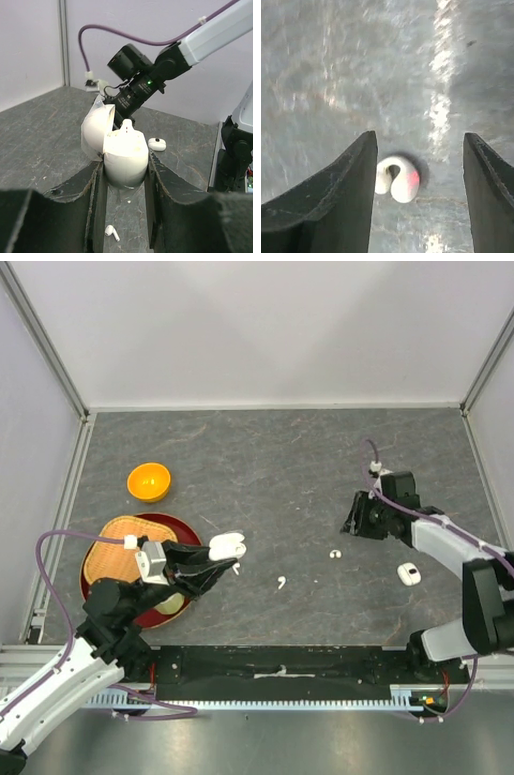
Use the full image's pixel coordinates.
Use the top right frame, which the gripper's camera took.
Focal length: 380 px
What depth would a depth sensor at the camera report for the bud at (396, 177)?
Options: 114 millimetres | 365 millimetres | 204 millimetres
204 millimetres

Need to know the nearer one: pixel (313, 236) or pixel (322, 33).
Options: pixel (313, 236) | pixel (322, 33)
pixel (313, 236)

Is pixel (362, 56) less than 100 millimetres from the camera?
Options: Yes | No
No

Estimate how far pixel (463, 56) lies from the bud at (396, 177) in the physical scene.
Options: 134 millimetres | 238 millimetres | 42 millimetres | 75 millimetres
75 millimetres

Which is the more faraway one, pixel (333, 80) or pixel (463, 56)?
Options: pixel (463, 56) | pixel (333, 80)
pixel (333, 80)

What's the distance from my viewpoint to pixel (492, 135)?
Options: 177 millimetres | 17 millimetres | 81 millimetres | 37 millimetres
177 millimetres

